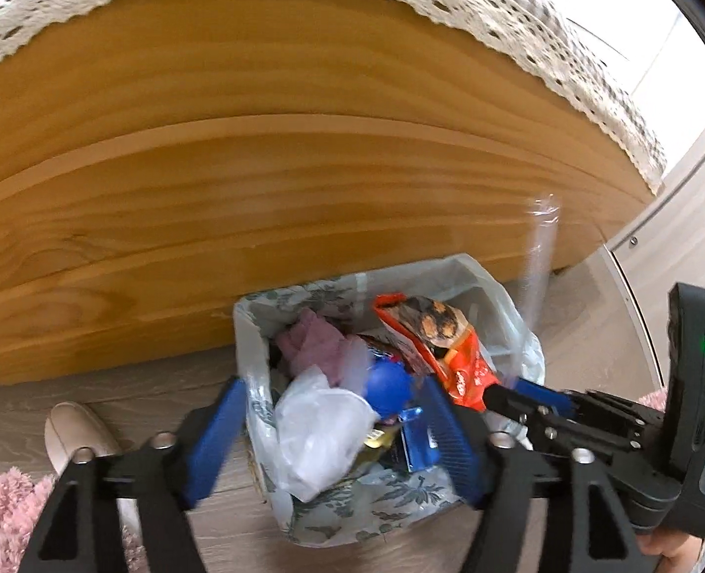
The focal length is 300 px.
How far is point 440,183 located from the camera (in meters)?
0.18

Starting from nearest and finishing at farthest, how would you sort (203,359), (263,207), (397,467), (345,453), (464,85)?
1. (464,85)
2. (263,207)
3. (345,453)
4. (397,467)
5. (203,359)

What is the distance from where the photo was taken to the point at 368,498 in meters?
0.21

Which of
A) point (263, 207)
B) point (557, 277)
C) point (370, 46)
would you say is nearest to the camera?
point (370, 46)

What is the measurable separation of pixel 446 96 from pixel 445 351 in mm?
203

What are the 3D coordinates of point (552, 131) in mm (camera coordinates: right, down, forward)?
(143, -111, 160)

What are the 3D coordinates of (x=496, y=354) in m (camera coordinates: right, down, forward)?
(0.156, 0.071, 0.296)

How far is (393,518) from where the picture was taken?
17.5 cm

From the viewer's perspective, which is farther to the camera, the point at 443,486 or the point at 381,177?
the point at 443,486

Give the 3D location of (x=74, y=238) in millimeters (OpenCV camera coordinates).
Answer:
(-142, -28, 107)

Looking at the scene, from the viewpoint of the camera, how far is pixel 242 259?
0.19m

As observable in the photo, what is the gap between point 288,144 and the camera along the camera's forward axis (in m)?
0.12

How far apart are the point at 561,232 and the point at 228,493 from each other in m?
0.58

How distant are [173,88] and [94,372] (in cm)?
41.0

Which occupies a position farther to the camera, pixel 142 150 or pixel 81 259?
pixel 81 259

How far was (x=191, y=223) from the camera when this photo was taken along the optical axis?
0.14 meters

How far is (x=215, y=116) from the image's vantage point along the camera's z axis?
0.315 feet

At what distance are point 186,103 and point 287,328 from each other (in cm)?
21.9

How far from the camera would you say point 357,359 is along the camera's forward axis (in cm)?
24.9

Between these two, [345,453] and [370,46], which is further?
[345,453]

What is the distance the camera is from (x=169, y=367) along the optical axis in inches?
13.44

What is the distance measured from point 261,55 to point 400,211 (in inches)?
5.51
